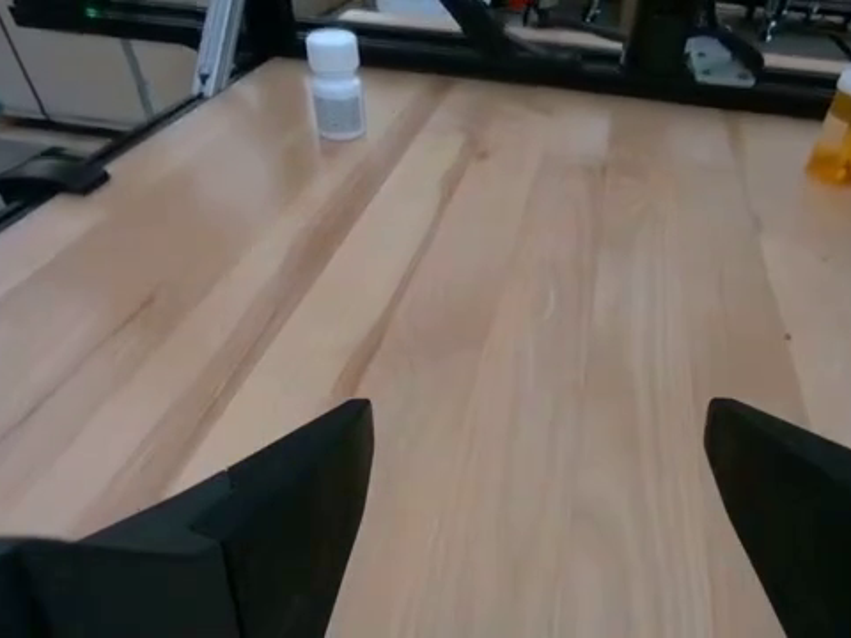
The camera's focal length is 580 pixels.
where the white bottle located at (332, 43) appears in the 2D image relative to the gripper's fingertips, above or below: above
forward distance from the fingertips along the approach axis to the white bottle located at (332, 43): 32 centimetres
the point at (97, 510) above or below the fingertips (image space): below
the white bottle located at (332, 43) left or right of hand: left
